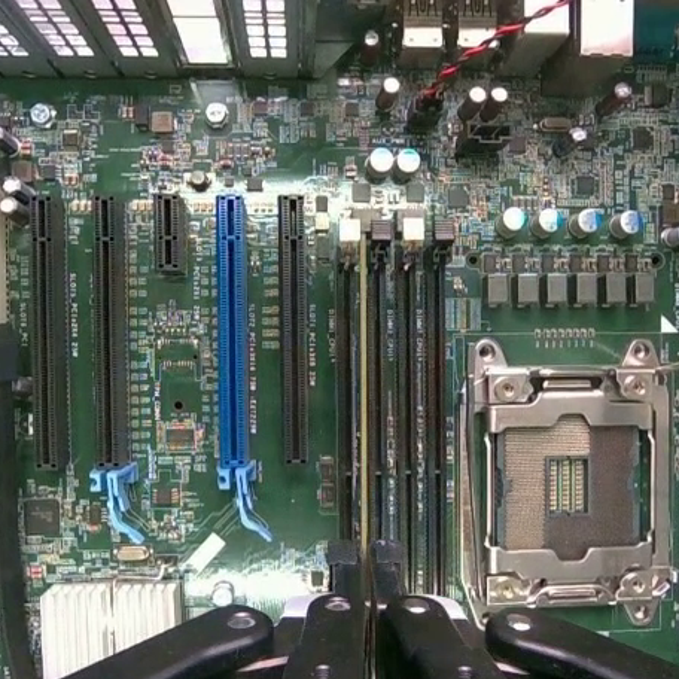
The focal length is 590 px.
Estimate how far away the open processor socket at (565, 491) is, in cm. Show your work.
Physical size ≈ 8.3 cm
Edges: (565, 367), (565, 605)
Apparent size = 605 - 367 = 238 px
Depth = focal length × physical size / apparent size = 590 × 8.3 / 238 = 20.6 cm
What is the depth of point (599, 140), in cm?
20.7
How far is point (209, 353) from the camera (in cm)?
20.2
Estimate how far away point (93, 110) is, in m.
0.199
